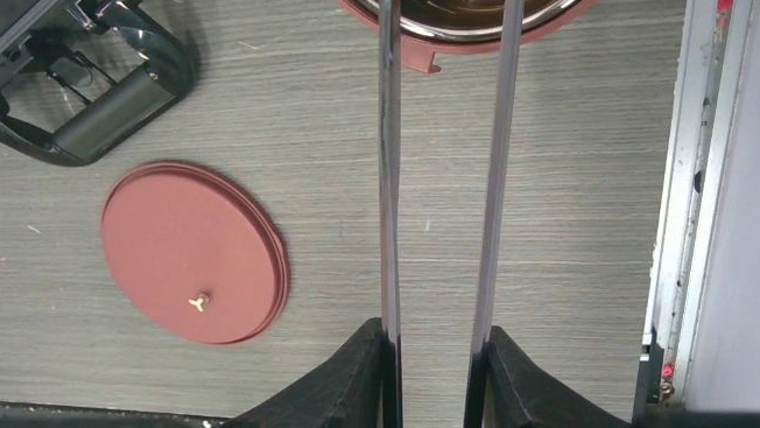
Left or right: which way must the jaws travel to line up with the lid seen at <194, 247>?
Left.
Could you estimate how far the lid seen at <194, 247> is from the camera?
352 millimeters.
